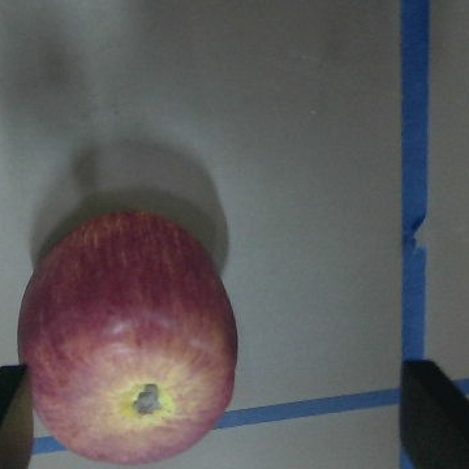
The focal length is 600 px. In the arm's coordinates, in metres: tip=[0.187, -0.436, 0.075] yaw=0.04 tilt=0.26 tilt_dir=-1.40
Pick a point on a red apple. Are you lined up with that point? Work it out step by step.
Red apple: pixel (128, 338)
Where the gripper would land: (202, 310)
Error right in the image ≈ -0.022 m
Error up in the image ≈ -0.003 m
Image right, in the arm's axes = (cos(yaw), sin(yaw)) = (cos(0.04), sin(0.04)) = (0.999, 0.040)
Image up, in the arm's axes = (-sin(yaw), cos(yaw)) = (-0.040, 0.999)
Move = error right × image right + error up × image up = -0.022 × (0.999, 0.040) + (-0.003) × (-0.040, 0.999) = (-0.022, -0.004) m
New position = tip + move = (0.187, -0.436) + (-0.022, -0.004) = (0.165, -0.440) m
Distance to move = √((-0.022)² + (-0.004)²) = 0.022 m
Lined up (within 0.02 m)? 0.022 ≥ 0.02, so no
